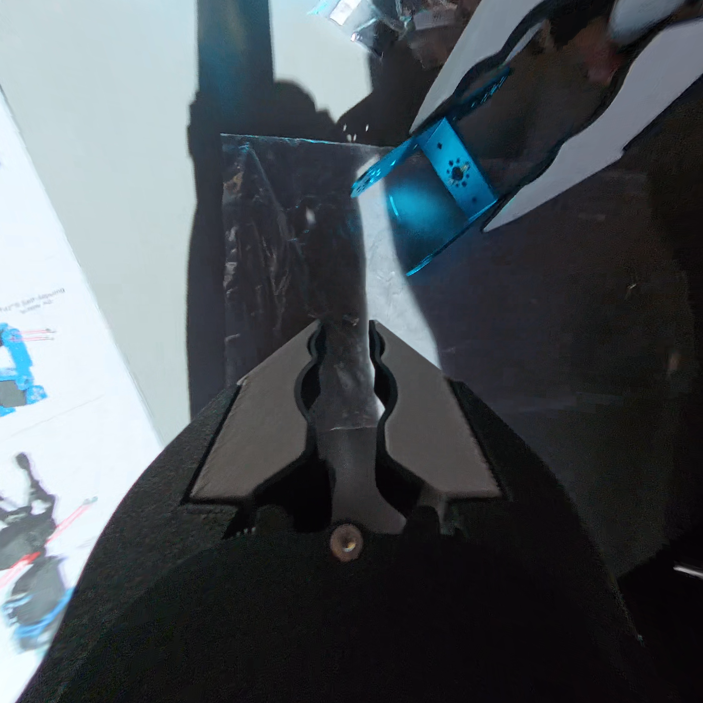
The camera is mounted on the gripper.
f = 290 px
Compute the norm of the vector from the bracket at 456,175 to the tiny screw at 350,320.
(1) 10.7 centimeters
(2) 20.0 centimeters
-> 1
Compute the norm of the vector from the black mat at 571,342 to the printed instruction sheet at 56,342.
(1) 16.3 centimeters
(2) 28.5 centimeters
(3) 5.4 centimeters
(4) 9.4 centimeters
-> 2
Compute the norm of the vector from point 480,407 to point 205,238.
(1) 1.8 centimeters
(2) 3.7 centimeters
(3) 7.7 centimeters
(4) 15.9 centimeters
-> 4
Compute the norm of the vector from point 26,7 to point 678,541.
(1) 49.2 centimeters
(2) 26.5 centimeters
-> 1
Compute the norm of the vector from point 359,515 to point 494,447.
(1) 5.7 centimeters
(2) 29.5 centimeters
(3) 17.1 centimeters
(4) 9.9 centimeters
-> 4
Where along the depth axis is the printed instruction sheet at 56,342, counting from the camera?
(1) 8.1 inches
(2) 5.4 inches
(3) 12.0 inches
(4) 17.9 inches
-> 2
